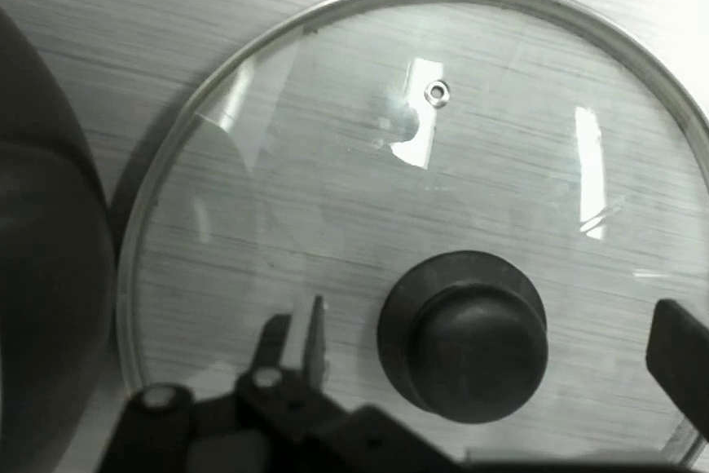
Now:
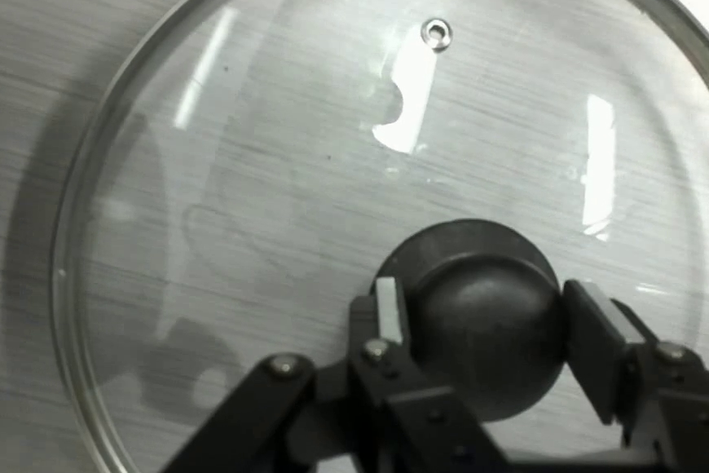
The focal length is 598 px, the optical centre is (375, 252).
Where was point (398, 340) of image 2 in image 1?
on the gripper
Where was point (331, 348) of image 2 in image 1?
hidden
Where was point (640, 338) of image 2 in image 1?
on the gripper
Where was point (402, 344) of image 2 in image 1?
on the gripper
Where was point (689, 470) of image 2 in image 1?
on the gripper
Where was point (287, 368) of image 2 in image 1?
on the gripper
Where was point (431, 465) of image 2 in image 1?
on the gripper
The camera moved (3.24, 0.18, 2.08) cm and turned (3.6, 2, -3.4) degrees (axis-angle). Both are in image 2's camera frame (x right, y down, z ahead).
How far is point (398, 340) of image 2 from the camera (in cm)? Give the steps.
Match in image 1: it moves with the camera, so can't triangulate
Depth by eye ≈ 13.2 cm
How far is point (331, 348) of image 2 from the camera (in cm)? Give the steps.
Match in image 1: hidden, so can't triangulate
Depth by eye ≈ 22.2 cm
